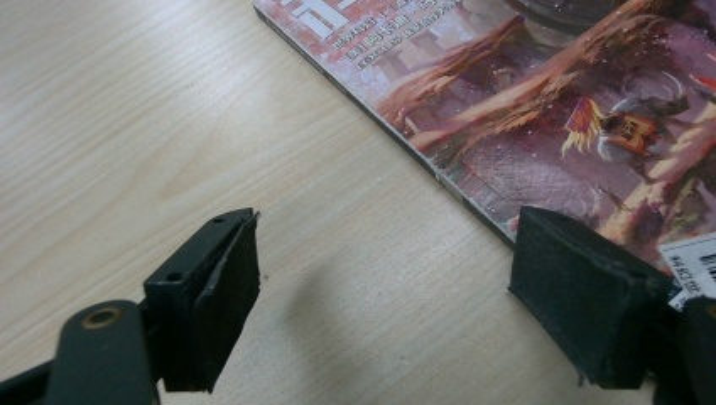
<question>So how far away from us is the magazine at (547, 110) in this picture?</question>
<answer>12.0 cm</answer>
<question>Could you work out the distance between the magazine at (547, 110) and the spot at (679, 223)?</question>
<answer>4.9 cm</answer>
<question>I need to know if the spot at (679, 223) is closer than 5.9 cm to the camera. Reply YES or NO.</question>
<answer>NO</answer>
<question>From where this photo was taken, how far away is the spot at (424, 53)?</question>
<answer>14.3 cm</answer>
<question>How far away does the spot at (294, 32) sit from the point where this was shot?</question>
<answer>17.1 cm</answer>
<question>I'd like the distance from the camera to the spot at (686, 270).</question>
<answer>9.0 cm</answer>
